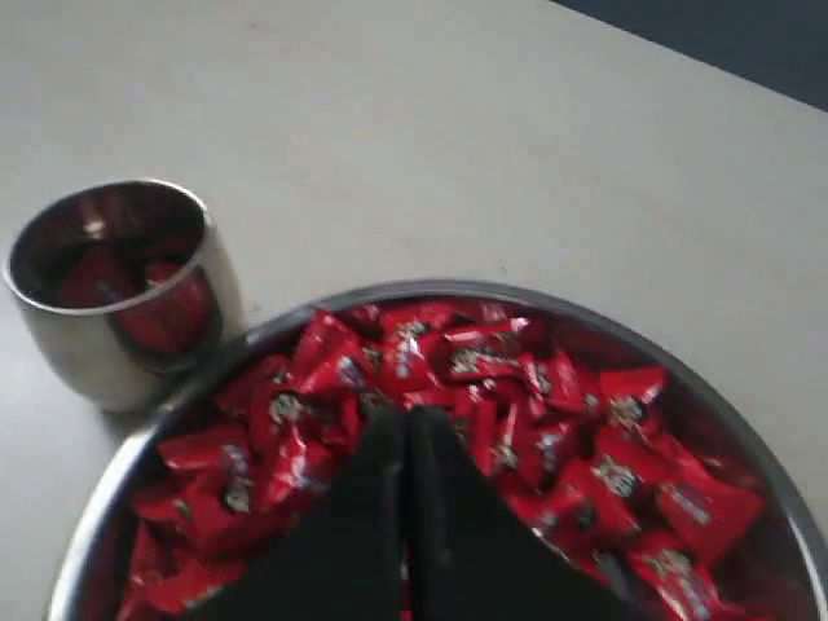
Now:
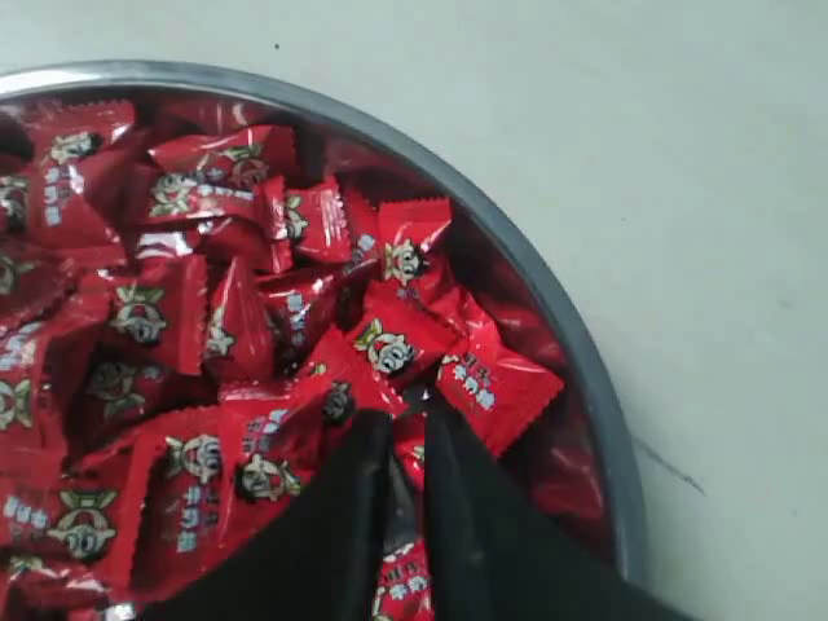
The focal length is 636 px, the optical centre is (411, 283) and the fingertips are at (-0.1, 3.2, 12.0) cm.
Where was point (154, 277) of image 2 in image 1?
[463, 413]
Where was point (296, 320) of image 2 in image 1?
[549, 452]
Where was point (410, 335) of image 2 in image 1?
[636, 468]
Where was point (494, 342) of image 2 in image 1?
[703, 475]
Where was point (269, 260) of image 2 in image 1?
[528, 407]
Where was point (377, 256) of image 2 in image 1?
[600, 410]
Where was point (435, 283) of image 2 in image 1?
[654, 429]
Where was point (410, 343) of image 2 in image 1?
[636, 474]
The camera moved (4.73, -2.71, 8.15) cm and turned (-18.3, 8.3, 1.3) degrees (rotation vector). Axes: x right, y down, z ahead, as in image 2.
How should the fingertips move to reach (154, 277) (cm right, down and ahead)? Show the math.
Match in image 1: (463, 413)
Lens distortion: small
Without the rotation = (463, 413) rotated by (18.3, -8.3, -1.3) degrees = (370, 207)
Disparity in x = 370 − 154 = 216 px
Pixels from centre = 370 − 411 = -41 px
Depth = (focal length × move right − pixels from centre × move ahead) / disparity = (636 × 4.73 − (-41) × 8.15) / 216 = (3008.28 − (-334.15)) / 216 = 3342.43 / 216 = 15.5 cm
Right of the camera = (x − centre x) × depth / focal length = (154 − 411) × 15.5 / 636 = -6.3 cm
Down from the camera = (y − centre y) × depth / focal length = (277 − 283) × 15.5 / 636 = -0.1 cm
Offset = (right, down, depth) − fingertips = (-6.3, -0.1, 15.5) − (-0.1, 3.2, 12.0) = (-6.2, -3.3, 3.5) cm
Would closing now pinch that exact spot? no
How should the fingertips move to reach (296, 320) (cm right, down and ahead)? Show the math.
Match in image 1: (549, 452)
Lens distortion: small
Without the rotation = (549, 452) rotated by (18.3, -8.3, -1.3) degrees = (453, 241)
Disparity in x = 453 − 296 = 157 px
Pixels from centre = 453 − 411 = 42 px
Depth = (focal length × move right − pixels from centre × move ahead) / disparity = (636 × 4.73 − 42 × 8.15) / 157 = (3008.28 − 342.3) / 157 = 2665.98 / 157 = 17.0 cm
Right of the camera = (x − centre x) × depth / focal length = (296 − 411) × 17.0 / 636 = -3.1 cm
Down from the camera = (y − centre y) × depth / focal length = (320 − 283) × 17.0 / 636 = 1.0 cm
Offset = (right, down, depth) − fingertips = (-3.1, 1.0, 17.0) − (-0.1, 3.2, 12.0) = (-3.0, -2.2, 5.0) cm
Would closing now pinch that exact spot? no
